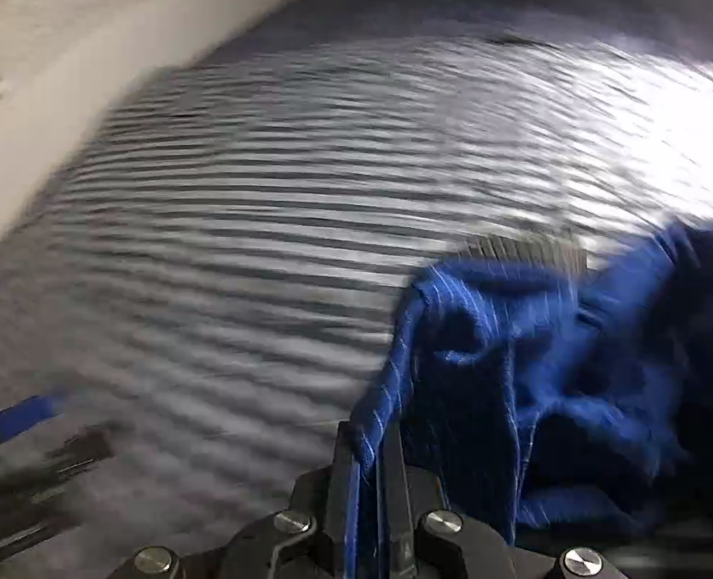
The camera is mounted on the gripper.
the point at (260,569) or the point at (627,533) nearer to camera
The point at (260,569).

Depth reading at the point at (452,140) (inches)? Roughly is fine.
About 17 inches.

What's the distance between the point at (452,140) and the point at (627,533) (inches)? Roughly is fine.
About 15 inches.

